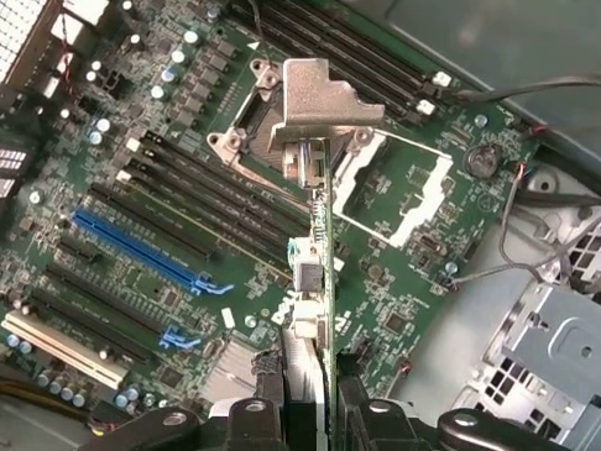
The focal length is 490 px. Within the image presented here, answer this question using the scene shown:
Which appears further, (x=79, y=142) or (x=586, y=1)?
(x=79, y=142)

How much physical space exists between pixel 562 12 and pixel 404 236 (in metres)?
0.131

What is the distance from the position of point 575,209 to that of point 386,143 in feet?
0.509

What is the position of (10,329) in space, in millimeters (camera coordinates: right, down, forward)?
(-187, 67, 304)

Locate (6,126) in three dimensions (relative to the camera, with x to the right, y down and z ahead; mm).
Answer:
(-176, -59, 282)

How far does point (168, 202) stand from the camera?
0.296m

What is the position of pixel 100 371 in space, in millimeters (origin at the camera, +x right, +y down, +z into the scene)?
(-131, 95, 311)

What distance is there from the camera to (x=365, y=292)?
1.089 ft

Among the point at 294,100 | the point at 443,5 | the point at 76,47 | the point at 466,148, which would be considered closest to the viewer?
the point at 294,100

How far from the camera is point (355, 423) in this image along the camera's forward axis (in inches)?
4.24

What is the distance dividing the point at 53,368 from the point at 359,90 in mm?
275

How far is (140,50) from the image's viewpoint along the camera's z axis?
1.018 ft

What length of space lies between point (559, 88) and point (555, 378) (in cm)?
15.9

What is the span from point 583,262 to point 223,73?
0.269m

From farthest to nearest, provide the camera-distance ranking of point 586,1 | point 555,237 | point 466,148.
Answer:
point 555,237
point 466,148
point 586,1

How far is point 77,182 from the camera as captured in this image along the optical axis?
0.313m

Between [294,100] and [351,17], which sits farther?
[351,17]

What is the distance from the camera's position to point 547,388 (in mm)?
296

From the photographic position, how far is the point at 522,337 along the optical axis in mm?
259

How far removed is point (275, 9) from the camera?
314 mm

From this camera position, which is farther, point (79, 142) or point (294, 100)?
point (79, 142)

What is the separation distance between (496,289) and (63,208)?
304mm

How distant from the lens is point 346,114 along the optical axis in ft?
0.401
